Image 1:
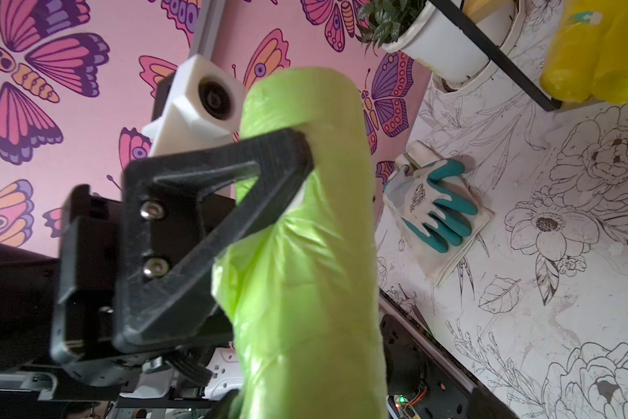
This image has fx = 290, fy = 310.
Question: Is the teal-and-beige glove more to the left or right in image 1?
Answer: right

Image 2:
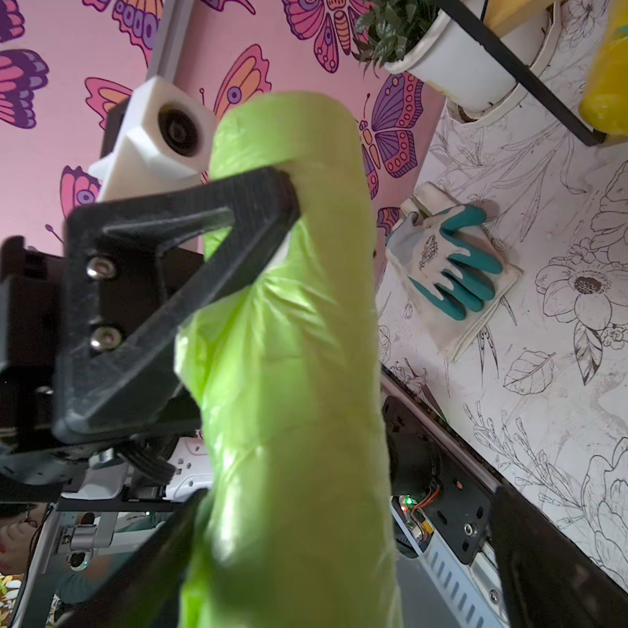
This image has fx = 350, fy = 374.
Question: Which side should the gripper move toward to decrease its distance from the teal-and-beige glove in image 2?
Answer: right

